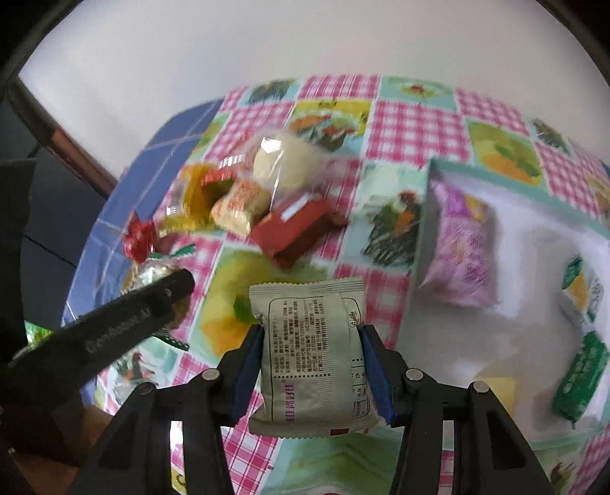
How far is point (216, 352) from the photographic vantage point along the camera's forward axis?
192 mm

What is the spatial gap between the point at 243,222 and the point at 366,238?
11.2cm

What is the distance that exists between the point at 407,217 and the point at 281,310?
14.8cm

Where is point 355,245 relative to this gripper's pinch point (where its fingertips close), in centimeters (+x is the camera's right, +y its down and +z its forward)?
(3.9, -5.6, 7.0)

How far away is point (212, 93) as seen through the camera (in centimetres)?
40.5

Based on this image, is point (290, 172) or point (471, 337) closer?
point (471, 337)

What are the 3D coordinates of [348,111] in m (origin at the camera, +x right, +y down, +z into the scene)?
(0.052, -0.210, 0.260)

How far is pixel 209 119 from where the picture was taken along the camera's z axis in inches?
14.98

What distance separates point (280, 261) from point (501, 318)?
193mm

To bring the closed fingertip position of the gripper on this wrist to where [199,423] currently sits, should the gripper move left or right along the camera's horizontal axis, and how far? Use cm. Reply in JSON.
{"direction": "left", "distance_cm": 3.3}

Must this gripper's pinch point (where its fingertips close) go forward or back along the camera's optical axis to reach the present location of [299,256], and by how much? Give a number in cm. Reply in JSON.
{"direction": "forward", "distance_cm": 7.6}

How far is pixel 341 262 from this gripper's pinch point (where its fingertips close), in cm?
8.3

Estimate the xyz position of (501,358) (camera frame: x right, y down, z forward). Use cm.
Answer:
(15.2, 7.1, 12.8)

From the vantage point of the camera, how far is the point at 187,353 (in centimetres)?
19.8

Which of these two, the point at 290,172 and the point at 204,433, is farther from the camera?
the point at 290,172

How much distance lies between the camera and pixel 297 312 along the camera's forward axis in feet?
0.374

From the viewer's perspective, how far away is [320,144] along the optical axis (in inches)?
10.00

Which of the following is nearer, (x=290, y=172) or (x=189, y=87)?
(x=290, y=172)

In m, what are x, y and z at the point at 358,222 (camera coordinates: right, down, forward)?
(0.044, -0.041, 0.206)

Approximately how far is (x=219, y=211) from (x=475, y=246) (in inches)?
8.86

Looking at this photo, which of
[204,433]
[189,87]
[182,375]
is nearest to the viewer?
[204,433]

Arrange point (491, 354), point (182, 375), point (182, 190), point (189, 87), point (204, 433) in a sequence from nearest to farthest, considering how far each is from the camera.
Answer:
1. point (204, 433)
2. point (491, 354)
3. point (182, 375)
4. point (182, 190)
5. point (189, 87)

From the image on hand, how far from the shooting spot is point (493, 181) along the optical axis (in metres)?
0.164

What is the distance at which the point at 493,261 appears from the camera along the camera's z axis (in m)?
0.157

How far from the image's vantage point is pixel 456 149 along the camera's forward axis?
203 millimetres

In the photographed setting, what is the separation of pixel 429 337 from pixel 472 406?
105 mm

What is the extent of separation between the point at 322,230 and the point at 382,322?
3.61 inches
